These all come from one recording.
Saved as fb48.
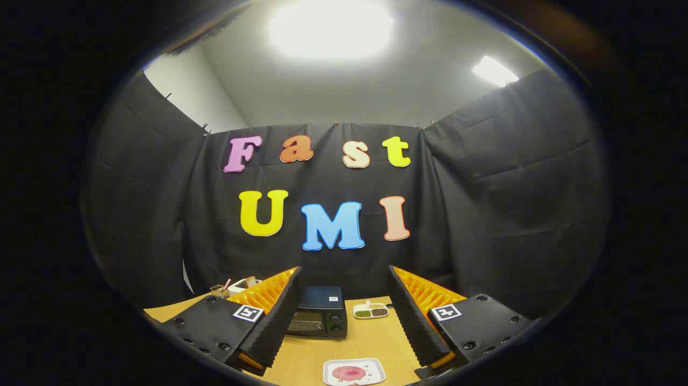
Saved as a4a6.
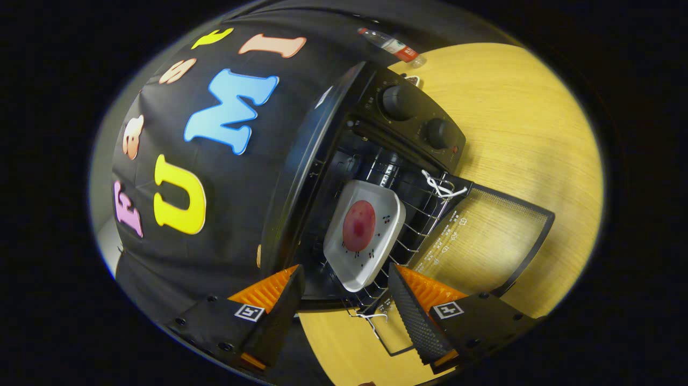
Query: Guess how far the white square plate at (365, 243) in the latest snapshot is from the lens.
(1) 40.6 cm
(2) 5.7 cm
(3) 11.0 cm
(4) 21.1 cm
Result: 4
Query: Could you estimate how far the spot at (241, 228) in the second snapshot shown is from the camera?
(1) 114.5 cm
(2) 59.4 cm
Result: 2
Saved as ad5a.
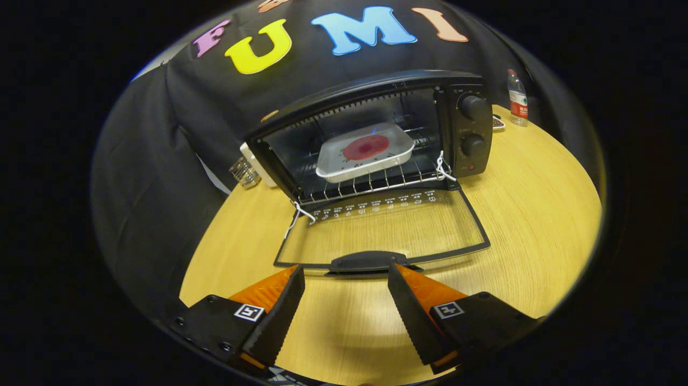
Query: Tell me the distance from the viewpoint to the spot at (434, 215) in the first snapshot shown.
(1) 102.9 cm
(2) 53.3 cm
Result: 1
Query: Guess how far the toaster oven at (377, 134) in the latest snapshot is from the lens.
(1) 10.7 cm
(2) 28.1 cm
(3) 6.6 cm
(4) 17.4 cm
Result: 2
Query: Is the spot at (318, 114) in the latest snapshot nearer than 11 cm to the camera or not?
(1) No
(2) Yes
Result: 1
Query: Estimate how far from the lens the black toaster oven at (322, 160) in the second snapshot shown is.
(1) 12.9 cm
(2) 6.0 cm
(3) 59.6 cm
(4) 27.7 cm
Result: 1
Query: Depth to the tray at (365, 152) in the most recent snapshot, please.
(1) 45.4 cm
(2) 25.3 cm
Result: 2
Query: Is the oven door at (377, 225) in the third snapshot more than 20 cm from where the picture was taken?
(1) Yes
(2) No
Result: 1
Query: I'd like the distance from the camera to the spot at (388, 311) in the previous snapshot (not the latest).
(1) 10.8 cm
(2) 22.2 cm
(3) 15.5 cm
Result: 2
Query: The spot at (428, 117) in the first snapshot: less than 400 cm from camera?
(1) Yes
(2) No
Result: 1
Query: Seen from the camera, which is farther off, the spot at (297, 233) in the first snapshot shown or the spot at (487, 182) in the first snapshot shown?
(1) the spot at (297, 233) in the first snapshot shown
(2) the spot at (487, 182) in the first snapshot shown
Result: 1
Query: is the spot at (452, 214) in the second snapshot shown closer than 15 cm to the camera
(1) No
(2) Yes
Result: 1
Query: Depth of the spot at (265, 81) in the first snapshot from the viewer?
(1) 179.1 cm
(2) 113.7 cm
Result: 1
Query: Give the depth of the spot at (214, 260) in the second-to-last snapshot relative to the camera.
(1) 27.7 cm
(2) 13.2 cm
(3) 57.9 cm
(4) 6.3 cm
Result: 3
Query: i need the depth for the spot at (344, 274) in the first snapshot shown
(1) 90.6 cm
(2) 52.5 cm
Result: 1
